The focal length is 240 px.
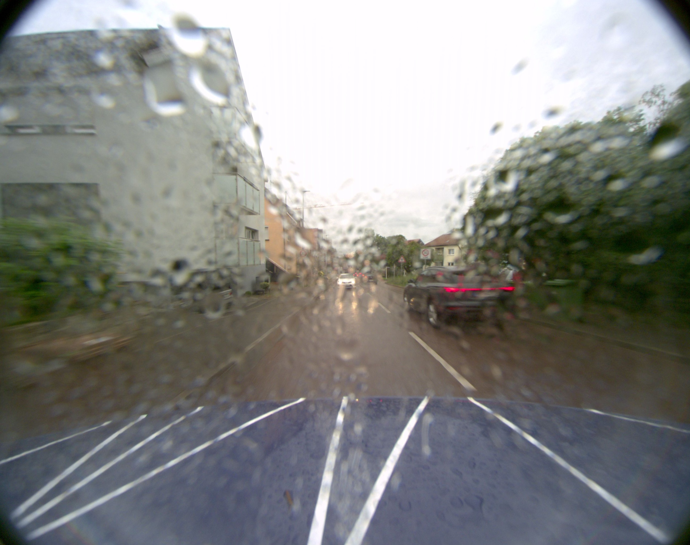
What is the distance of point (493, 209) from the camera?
7.86m

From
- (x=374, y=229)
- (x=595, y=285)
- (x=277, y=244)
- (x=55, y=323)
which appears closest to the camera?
(x=55, y=323)

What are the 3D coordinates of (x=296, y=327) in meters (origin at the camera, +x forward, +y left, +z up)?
(7.37, 1.52, -1.60)

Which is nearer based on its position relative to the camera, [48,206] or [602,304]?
[48,206]

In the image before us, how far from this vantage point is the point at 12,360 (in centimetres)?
279

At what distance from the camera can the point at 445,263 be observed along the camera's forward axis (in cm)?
5233

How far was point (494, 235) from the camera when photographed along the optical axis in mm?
9129

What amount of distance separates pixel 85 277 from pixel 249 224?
1136cm

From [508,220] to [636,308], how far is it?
19.5ft

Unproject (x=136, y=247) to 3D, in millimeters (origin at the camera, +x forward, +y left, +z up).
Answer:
(7252, 6295, 832)

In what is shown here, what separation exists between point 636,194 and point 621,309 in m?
7.45

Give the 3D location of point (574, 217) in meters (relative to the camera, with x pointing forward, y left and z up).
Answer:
(6.32, -5.95, 1.50)

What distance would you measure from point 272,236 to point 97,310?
19.3 metres

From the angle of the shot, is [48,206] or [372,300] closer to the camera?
[48,206]

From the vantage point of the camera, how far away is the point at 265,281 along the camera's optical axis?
1493 centimetres

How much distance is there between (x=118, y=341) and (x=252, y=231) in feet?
40.3

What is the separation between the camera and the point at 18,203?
7.30 metres

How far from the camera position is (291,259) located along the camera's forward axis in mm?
26506

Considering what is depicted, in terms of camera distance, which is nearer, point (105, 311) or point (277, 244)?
point (105, 311)

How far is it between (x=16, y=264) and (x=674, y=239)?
12569mm

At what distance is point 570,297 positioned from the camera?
588 cm

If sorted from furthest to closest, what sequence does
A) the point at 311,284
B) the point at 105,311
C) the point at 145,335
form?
the point at 311,284, the point at 145,335, the point at 105,311

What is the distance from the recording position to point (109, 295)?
4.11 m
